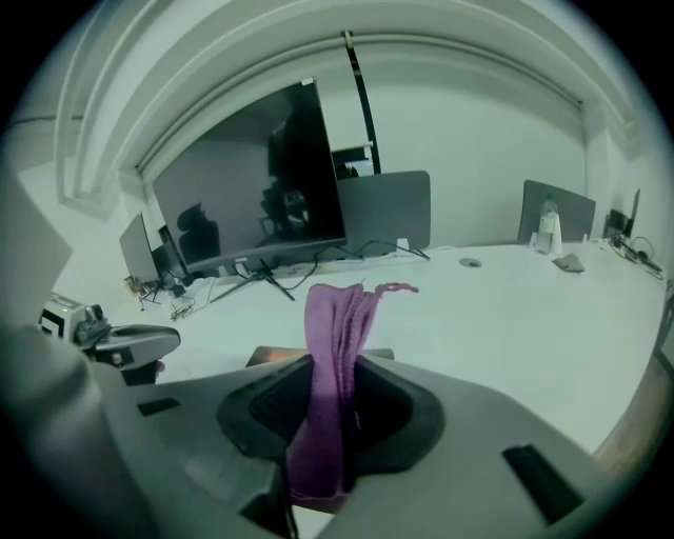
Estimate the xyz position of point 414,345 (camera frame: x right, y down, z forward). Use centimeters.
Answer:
(11.6, 10.6, 21.3)

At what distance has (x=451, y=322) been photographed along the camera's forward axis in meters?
0.230

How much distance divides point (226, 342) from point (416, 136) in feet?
3.184

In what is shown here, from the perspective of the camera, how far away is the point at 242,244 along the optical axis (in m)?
0.394

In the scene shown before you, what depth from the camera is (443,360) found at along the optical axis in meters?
0.179

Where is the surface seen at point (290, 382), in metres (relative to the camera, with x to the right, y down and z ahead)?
(-0.025, 0.058, 0.075)

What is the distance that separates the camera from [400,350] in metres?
0.213

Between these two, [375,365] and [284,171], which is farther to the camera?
[284,171]

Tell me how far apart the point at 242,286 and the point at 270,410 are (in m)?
0.544

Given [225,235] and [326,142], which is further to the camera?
[225,235]

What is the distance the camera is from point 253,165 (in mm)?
285

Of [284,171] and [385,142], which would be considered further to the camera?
[385,142]

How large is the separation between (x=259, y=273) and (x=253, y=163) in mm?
341

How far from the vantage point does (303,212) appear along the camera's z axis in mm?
332

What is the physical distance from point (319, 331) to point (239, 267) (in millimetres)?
617

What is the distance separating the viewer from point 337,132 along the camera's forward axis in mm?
553

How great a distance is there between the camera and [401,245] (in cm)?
47.5

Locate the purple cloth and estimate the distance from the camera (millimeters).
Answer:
[335, 336], 106 millimeters
